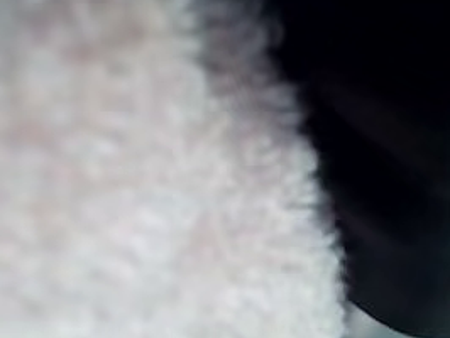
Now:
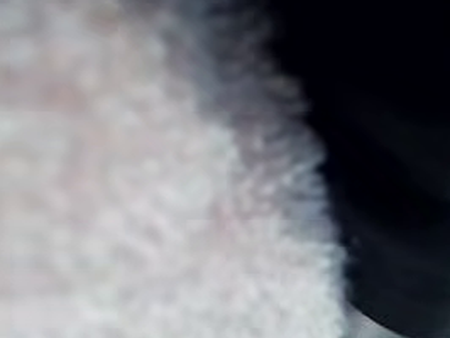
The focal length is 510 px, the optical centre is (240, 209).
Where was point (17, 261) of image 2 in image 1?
moved
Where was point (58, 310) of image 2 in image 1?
moved
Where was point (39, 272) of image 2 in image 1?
moved
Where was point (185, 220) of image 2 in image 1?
moved
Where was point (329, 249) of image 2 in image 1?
moved
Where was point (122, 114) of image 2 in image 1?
moved
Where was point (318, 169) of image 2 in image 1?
moved
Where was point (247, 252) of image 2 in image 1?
moved
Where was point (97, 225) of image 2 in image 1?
moved
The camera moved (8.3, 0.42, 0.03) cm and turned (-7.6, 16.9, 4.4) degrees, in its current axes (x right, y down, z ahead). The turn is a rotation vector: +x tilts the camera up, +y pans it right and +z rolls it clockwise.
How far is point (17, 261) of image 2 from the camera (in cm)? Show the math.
Match in image 1: it moved, so can't triangulate
Depth by eye ≈ 5.5 cm
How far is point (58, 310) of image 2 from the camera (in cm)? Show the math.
Match in image 1: it moved, so can't triangulate
Depth by eye ≈ 5.9 cm
